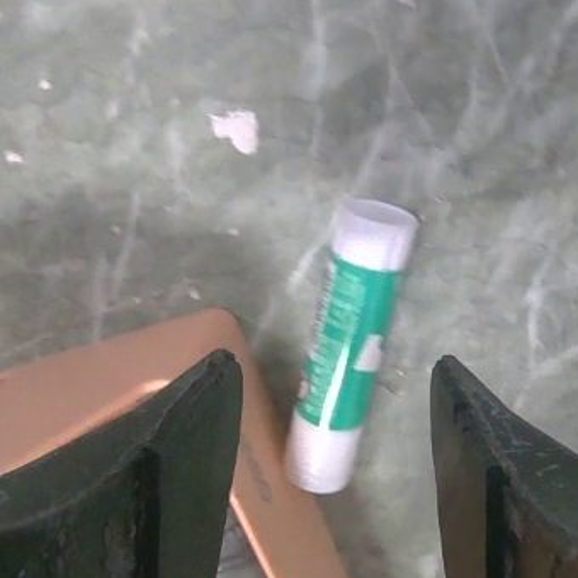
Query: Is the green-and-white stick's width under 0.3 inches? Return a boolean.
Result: false
